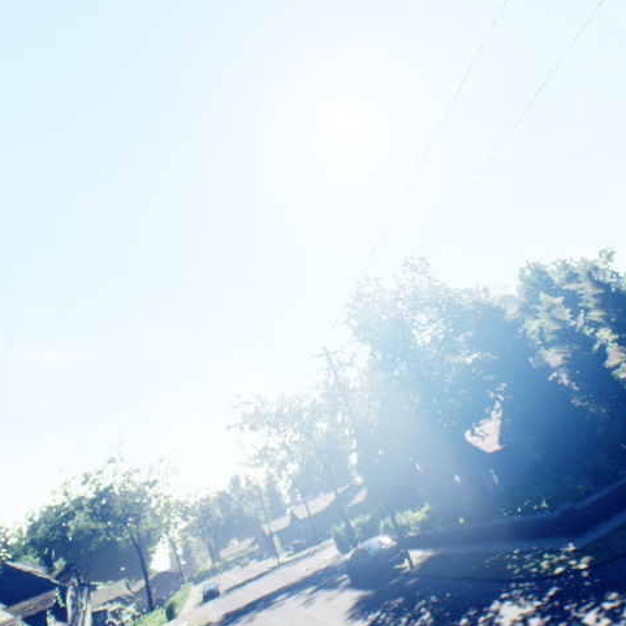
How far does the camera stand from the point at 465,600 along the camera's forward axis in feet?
42.8

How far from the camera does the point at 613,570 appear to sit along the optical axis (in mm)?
10414

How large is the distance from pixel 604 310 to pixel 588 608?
59.3ft

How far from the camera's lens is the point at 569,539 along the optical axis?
556 inches

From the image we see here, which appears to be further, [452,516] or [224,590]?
[224,590]

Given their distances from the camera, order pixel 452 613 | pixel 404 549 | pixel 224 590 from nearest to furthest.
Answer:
pixel 452 613
pixel 404 549
pixel 224 590

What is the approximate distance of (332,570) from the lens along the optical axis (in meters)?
31.5

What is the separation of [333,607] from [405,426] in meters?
9.08

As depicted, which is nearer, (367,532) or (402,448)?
(402,448)

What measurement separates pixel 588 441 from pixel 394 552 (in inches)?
433

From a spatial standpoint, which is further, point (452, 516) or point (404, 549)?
point (452, 516)

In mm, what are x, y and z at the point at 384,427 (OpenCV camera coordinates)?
(4166, 6585, 24023)

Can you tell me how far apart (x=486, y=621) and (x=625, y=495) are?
28.5 ft

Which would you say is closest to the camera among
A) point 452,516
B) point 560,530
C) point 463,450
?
point 560,530

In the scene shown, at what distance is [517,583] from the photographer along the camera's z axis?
1250 centimetres

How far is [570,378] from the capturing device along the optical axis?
19746 millimetres

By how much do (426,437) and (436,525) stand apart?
6.80 meters

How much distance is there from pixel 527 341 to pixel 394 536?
17.3 metres

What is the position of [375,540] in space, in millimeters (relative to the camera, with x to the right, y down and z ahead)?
(3407, 12216, 22669)

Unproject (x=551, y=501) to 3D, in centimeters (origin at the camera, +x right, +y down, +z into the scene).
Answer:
(906, 716, 1573)

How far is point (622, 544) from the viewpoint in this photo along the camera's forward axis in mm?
11587

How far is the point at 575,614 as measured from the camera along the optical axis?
357 inches

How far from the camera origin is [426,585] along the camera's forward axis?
16.8 m
